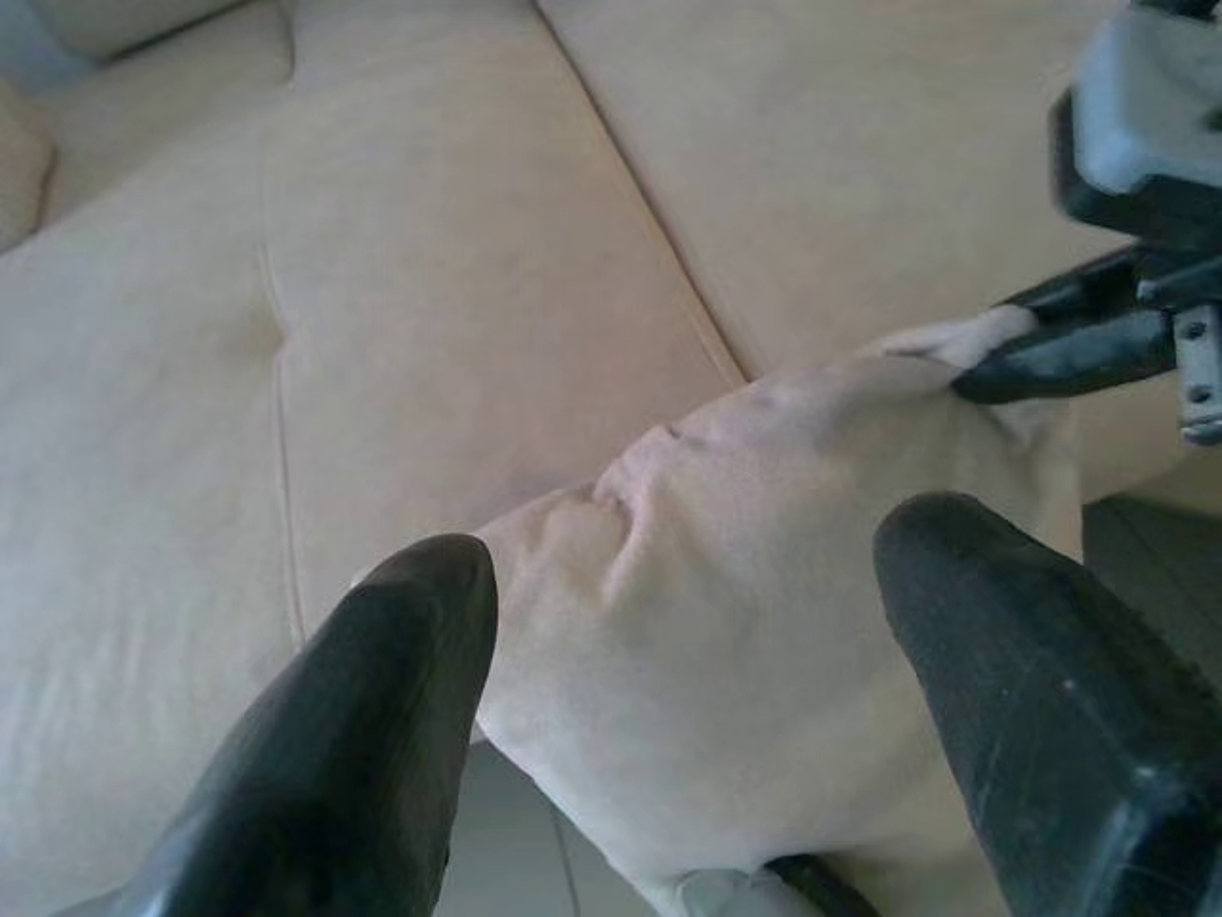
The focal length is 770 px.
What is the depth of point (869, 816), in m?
0.295
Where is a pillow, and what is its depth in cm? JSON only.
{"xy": [764, 554], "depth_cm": 26.8}
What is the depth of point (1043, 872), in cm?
6.7
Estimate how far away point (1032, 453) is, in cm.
27.4
